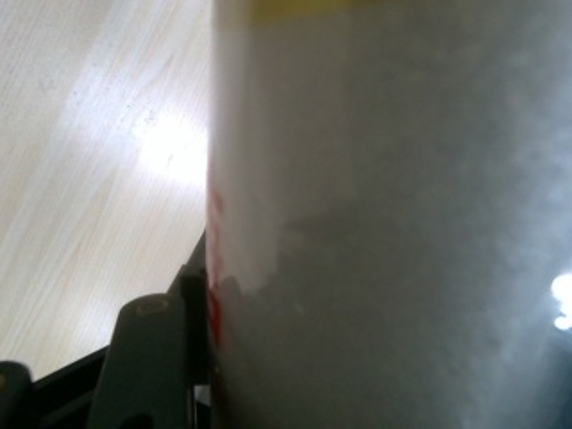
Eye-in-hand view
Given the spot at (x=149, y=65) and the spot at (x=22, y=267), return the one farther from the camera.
the spot at (x=149, y=65)
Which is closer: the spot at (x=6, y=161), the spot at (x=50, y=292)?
the spot at (x=6, y=161)
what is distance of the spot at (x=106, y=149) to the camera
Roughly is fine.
24 centimeters
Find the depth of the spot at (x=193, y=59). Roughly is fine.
30 centimeters
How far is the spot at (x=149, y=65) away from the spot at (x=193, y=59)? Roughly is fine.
6 centimeters
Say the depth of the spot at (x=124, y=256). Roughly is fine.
31 centimeters
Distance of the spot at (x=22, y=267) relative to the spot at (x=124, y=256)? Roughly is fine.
11 centimeters
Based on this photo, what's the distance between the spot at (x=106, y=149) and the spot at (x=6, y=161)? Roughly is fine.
7 centimeters
